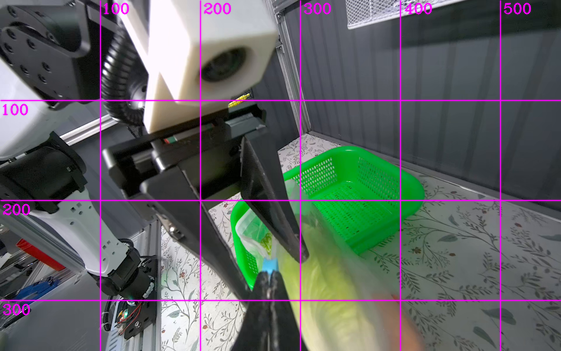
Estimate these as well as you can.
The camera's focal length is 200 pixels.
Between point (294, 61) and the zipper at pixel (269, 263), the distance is 83.6 cm.
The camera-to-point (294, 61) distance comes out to 79.8 cm.
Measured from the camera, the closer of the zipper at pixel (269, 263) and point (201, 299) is the zipper at pixel (269, 263).
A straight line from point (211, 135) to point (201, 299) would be 46.5 cm long.
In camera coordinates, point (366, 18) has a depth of 35.0 cm.
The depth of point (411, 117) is 50.6 cm.
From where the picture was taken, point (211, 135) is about 12.0 cm away.
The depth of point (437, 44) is 38.8 cm.
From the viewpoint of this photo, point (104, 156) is 10.1 cm away.
